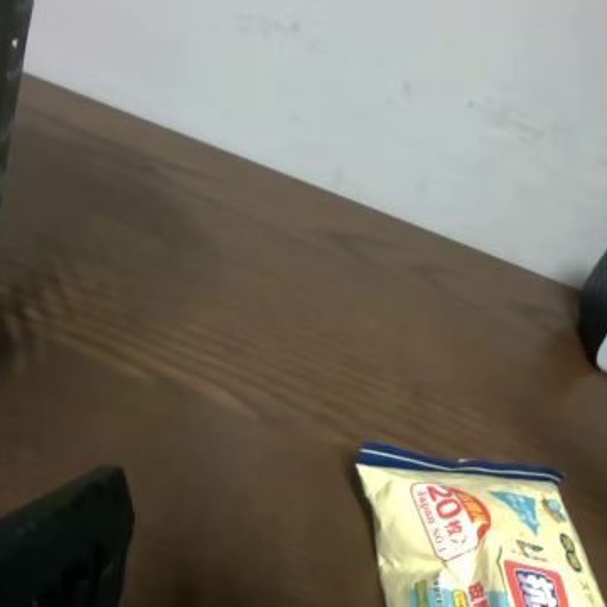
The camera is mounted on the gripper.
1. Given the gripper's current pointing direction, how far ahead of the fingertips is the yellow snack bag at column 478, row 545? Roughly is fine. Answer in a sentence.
The fingertips would come level with the yellow snack bag at column 478, row 545 after a forward move of 11 cm.
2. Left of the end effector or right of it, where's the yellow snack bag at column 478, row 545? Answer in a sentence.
The yellow snack bag at column 478, row 545 lies to the gripper's right.
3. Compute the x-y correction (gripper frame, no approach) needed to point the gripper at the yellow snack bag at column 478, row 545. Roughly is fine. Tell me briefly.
It's 4 cm right and 14 cm down.
